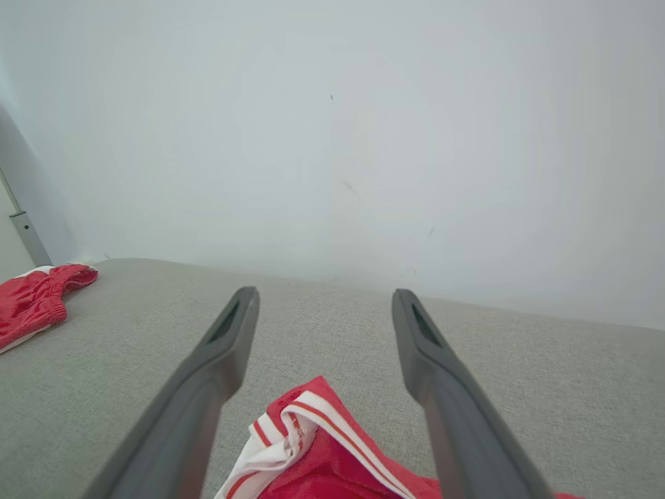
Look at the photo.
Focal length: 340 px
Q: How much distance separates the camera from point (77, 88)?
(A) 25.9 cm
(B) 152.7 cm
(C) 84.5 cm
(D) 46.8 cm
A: C
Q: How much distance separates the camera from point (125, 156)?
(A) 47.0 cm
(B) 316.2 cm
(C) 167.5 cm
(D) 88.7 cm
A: D
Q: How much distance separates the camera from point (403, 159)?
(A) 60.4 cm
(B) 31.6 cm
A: A
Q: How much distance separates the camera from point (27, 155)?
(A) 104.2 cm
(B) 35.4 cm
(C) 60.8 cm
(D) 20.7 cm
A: A
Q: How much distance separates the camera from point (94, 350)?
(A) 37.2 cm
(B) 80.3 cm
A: A
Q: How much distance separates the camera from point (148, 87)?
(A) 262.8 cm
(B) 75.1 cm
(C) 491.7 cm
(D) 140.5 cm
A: B
